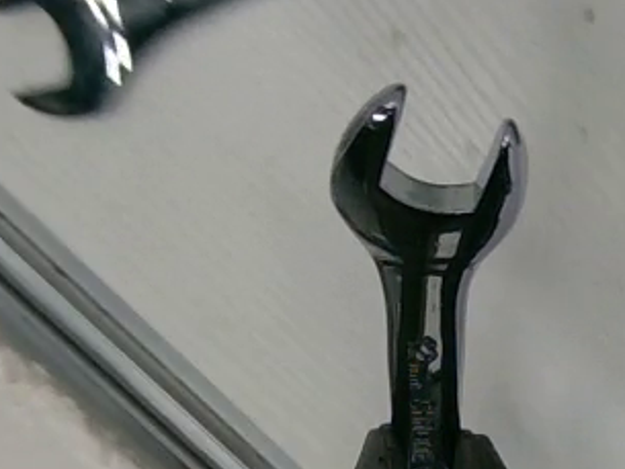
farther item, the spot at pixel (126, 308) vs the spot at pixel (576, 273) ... spot at pixel (126, 308)
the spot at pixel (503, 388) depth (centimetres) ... 21.9
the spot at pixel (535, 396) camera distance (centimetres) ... 21.6
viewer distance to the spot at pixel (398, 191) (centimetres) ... 12.1
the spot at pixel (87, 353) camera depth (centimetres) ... 26.2
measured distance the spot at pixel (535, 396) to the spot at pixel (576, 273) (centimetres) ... 3.8
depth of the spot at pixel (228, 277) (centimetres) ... 23.6
